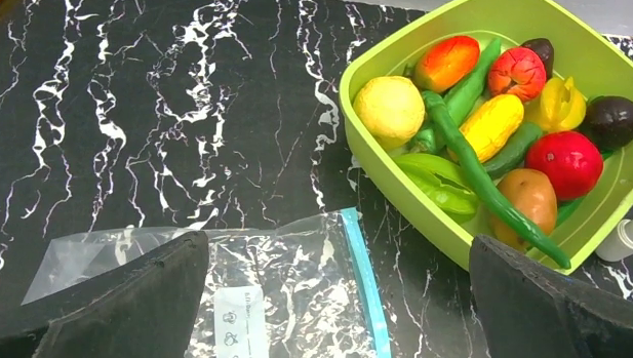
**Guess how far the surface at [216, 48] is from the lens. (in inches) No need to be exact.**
20 inches

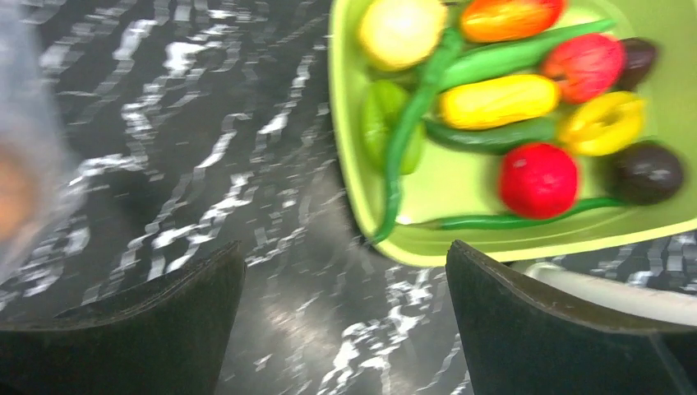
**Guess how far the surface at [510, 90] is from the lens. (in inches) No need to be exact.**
14 inches

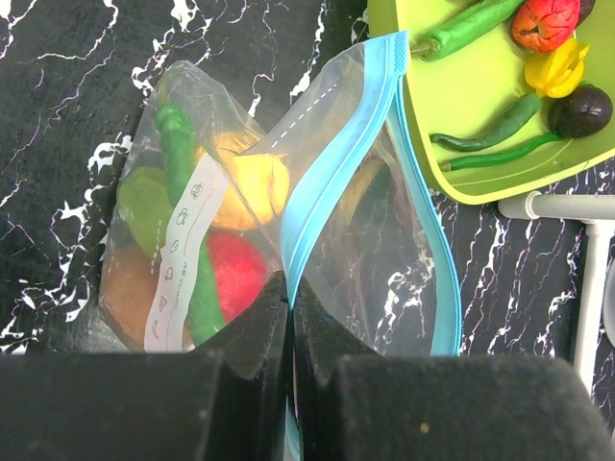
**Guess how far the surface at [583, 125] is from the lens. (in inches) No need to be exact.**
21 inches

